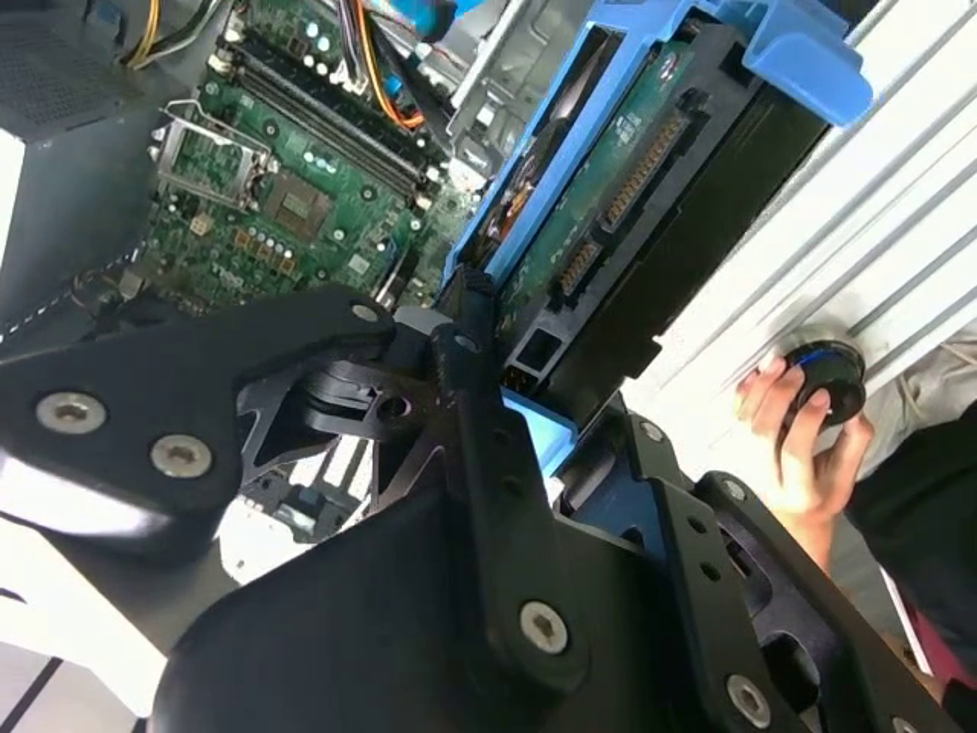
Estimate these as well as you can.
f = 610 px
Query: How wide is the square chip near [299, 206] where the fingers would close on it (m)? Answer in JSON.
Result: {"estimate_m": 0.040}
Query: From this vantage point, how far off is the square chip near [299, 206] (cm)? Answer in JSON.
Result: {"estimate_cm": 42.7}
